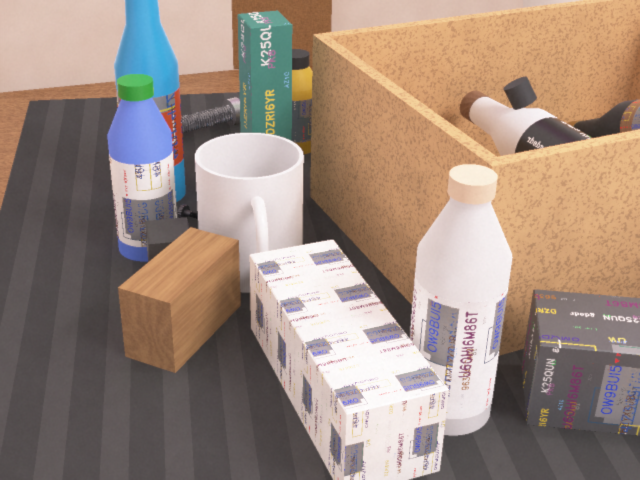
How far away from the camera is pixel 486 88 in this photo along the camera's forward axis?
3.228ft

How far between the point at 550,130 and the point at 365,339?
11.71 inches

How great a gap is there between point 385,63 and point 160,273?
1.093 ft

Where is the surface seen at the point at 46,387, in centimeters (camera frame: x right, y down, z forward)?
(-20.2, 10.9, 70.2)

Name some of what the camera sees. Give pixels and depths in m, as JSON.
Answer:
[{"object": "bolt", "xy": [213, 116], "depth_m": 1.093}, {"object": "bottle", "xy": [140, 165], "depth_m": 0.807}]

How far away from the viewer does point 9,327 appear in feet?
2.510

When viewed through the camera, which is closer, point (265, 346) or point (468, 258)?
point (468, 258)

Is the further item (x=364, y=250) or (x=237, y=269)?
(x=364, y=250)

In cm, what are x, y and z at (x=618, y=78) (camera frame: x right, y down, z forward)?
(33.1, -17.9, 105.5)

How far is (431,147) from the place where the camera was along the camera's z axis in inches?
28.39

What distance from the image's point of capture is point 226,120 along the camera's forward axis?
1.105m

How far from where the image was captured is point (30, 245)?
0.875 m

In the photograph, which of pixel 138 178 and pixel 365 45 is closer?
pixel 138 178

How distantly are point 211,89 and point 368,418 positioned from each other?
125.01 inches

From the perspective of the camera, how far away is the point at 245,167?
85.2cm

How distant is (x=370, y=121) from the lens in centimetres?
80.8

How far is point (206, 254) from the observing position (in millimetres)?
746

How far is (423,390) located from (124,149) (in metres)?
0.351
